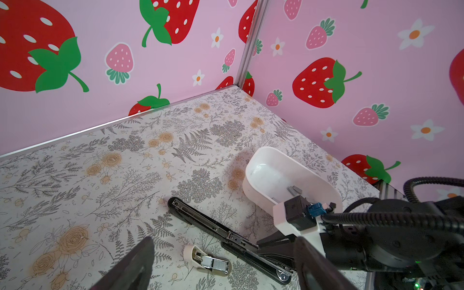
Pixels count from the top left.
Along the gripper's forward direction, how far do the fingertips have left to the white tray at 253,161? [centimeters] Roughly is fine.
32 cm
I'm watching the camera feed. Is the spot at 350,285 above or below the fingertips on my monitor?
Below
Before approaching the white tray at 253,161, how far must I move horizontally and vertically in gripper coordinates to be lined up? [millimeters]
Right 79 mm and down 128 mm
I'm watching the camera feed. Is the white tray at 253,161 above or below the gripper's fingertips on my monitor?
Above
